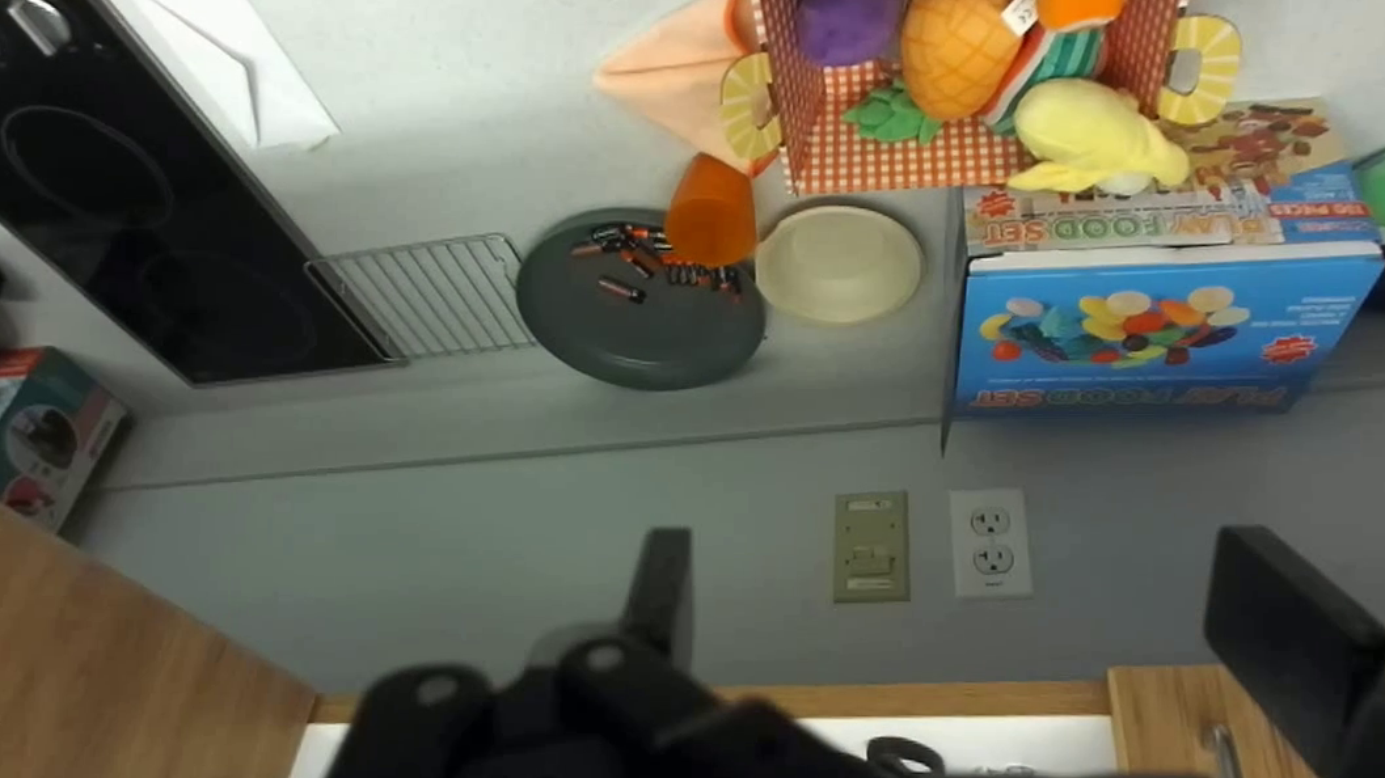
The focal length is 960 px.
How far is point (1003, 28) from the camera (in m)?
0.62
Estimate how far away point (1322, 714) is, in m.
0.13
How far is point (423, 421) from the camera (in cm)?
115.5
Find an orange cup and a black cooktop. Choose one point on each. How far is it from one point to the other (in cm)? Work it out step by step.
Orange cup: pixel (710, 212), depth ≈ 79.5 cm
Black cooktop: pixel (58, 127), depth ≈ 87.2 cm
Offset in the image plane ≈ 60.2 cm
Depth offset = 87.2 - 79.5 = 7.7 cm
Straight-line distance = sqrt(offset in the image plane^2 + depth offset^2) = sqrt(60.2^2 + 7.7^2) = 60.7 cm
